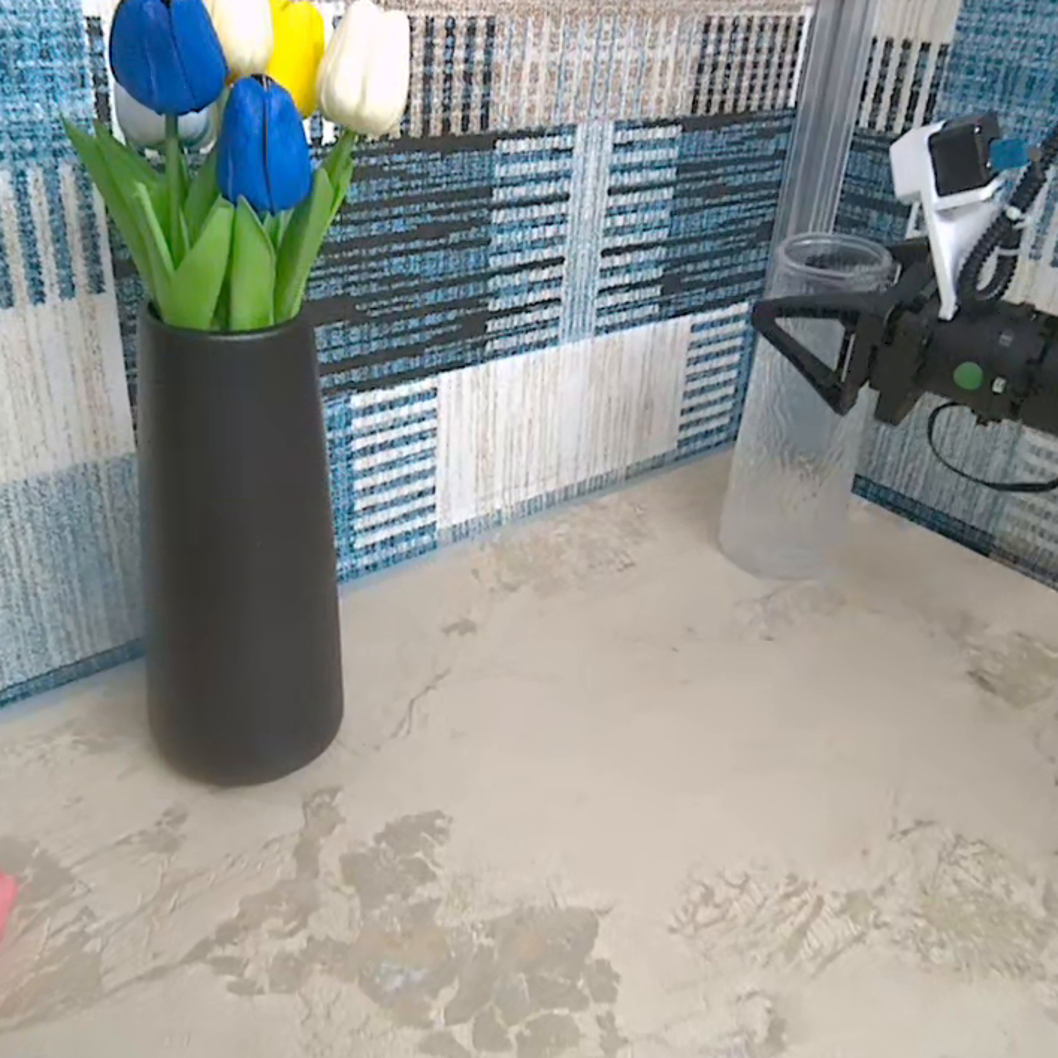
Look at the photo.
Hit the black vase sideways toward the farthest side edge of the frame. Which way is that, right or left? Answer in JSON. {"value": "right"}
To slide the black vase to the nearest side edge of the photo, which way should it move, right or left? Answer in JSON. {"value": "left"}
